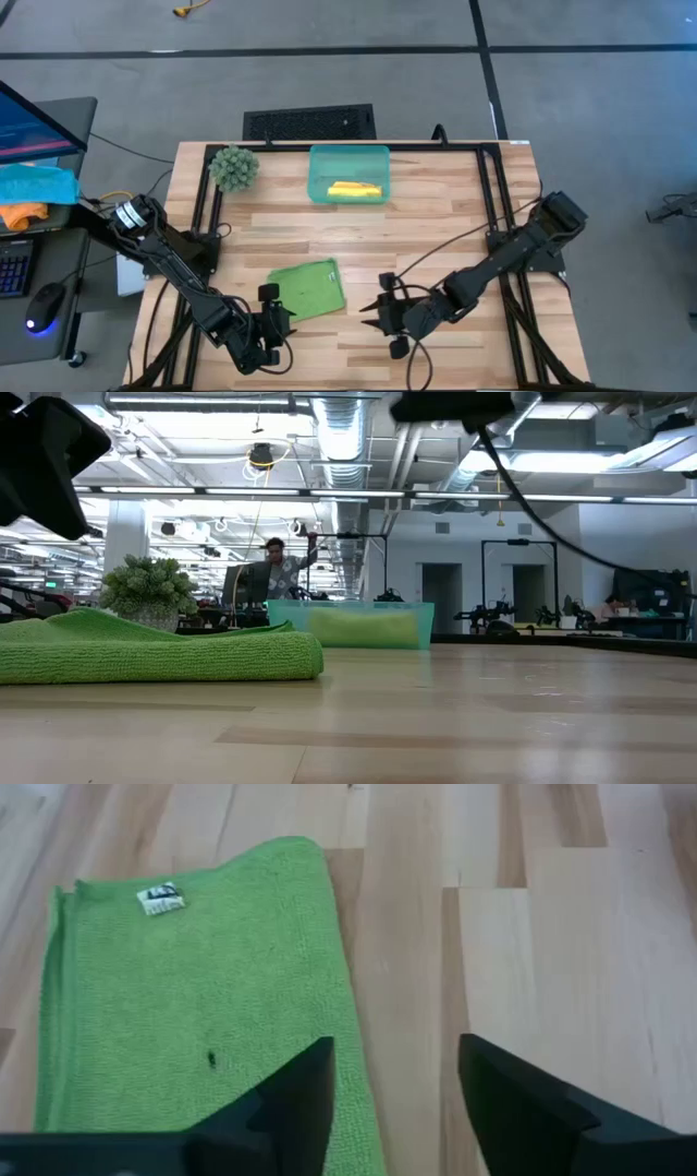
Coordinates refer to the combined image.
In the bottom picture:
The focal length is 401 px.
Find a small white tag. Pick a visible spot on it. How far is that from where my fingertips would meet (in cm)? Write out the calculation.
Where the fingertips would meet: at (395, 1053), depth: about 11.0 cm
Small white tag: at (160, 900), depth: about 21.3 cm
Ahead = object depth - fingertip depth = 21.3 - 11.0 = 10.3 cm
Right of the fingertips: about -11.6 cm
Down from the fingertips: about -6.4 cm
Total distance = sqrt(ahead^2 + right^2 + down^2) = sqrt(10.3^2 + (-11.6)^2 + (-6.4)^2) = 16.8 cm
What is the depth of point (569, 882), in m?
0.201
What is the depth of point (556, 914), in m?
0.196
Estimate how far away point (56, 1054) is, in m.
0.191
